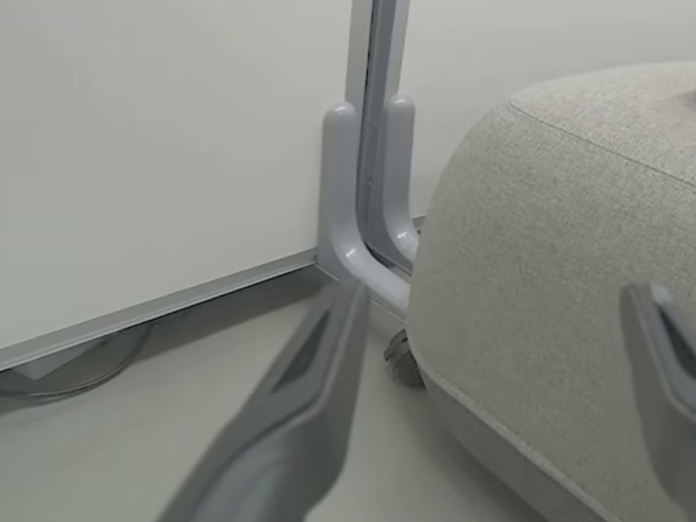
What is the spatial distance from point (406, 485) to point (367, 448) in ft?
0.17

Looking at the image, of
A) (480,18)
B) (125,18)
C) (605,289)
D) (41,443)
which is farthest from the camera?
(480,18)

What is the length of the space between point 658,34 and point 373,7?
1.837ft

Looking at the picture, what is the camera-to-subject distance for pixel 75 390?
0.66 m

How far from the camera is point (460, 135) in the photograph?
31.71 inches

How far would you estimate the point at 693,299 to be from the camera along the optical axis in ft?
1.03

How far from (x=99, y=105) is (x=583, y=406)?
409 mm

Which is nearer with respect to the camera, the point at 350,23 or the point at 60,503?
the point at 60,503

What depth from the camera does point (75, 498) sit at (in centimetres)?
56.1

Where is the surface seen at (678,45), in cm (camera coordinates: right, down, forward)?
(54.5, -36.3, 101.6)

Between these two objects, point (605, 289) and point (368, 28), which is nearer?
point (605, 289)

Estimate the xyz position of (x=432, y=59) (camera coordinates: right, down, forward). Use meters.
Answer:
(0.092, -0.219, 0.720)

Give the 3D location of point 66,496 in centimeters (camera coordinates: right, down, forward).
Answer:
(-20.6, 17.8, 56.1)

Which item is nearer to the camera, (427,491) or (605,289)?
(605,289)

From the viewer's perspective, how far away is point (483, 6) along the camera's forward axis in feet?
2.38

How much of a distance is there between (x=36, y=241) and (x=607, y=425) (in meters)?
0.44

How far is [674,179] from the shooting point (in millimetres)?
336

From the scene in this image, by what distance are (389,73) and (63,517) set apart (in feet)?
1.57

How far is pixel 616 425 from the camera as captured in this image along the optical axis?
36.7 centimetres

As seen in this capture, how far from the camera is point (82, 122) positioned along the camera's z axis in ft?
1.78

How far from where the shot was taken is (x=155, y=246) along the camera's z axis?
0.63 metres

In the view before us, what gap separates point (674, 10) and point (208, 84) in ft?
2.51

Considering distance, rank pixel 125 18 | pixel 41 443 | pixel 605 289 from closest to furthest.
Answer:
pixel 605 289, pixel 125 18, pixel 41 443
